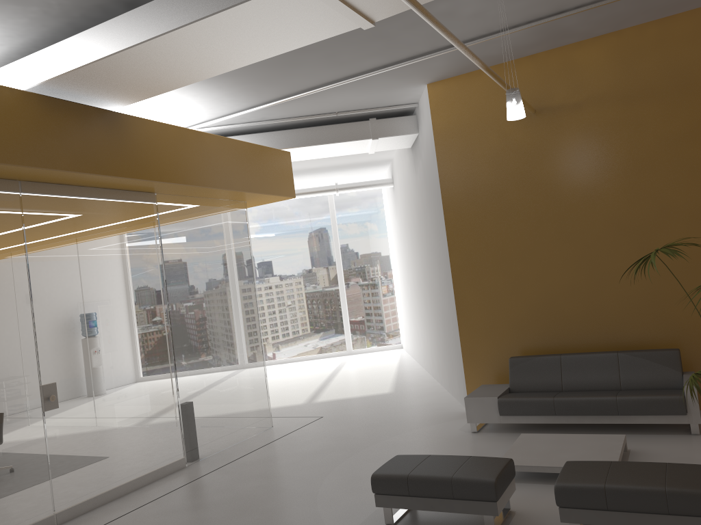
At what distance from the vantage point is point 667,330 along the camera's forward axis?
702cm

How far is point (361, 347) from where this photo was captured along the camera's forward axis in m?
16.2

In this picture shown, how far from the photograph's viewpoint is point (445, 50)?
702cm

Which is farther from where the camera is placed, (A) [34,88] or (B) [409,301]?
(B) [409,301]

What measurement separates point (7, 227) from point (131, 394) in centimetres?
218

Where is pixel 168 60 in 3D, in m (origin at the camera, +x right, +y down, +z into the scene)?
(-1.58, -1.75, 5.25)

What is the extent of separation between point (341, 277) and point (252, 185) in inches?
324

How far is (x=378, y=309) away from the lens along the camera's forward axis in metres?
16.3

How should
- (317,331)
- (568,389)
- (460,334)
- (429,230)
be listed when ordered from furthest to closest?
(317,331)
(429,230)
(460,334)
(568,389)

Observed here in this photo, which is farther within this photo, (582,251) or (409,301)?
(409,301)

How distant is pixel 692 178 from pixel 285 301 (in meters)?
11.1

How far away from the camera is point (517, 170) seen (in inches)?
306

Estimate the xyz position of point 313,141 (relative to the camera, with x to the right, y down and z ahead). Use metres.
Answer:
(-0.57, -1.89, 9.43)

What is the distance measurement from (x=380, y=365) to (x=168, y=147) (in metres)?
8.09

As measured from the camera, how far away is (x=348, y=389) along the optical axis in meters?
11.0

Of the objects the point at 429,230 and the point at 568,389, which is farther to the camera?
the point at 429,230

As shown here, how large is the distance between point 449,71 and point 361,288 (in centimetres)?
901

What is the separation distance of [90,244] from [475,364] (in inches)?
196

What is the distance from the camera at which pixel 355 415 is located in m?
8.83

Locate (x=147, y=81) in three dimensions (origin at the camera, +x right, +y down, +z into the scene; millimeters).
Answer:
(-1899, -1701, 5681)

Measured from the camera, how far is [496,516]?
4.65m

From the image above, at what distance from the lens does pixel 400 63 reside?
7302 millimetres

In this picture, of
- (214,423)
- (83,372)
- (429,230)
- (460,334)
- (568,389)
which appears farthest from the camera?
(429,230)
